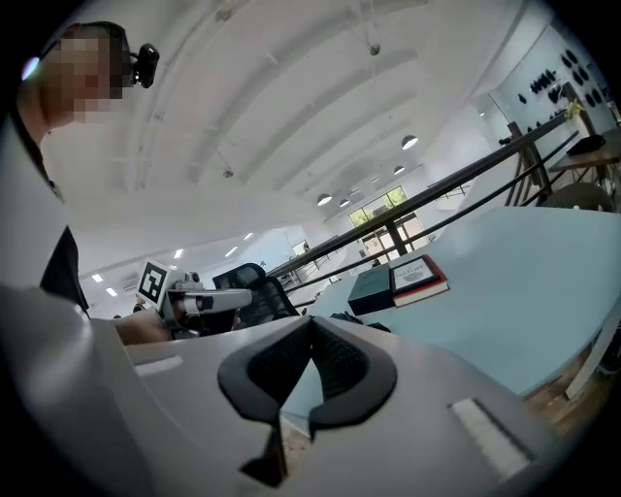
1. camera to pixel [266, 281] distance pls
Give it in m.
0.995 m.
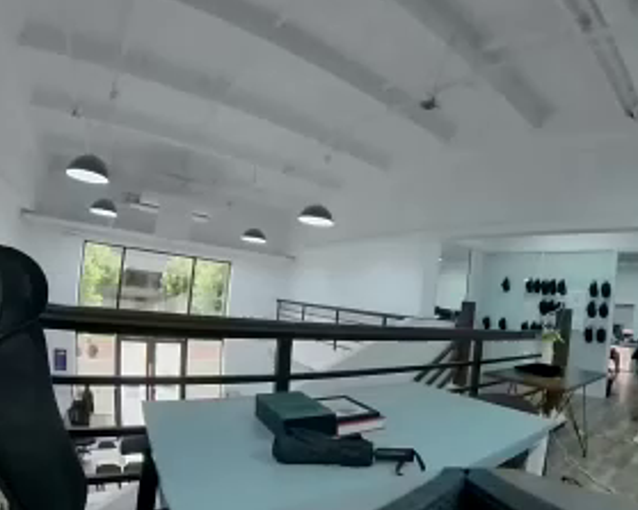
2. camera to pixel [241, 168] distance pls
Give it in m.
6.694 m.
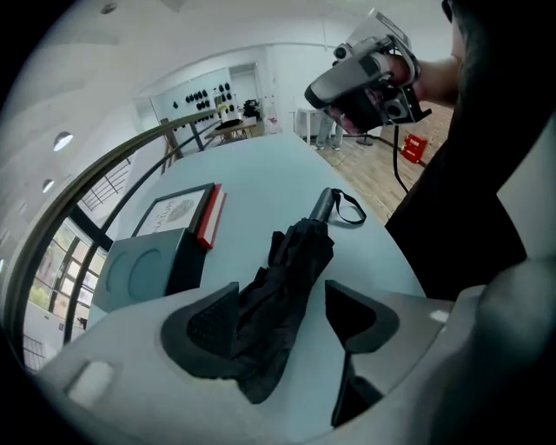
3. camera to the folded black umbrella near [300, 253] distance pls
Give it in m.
0.148 m.
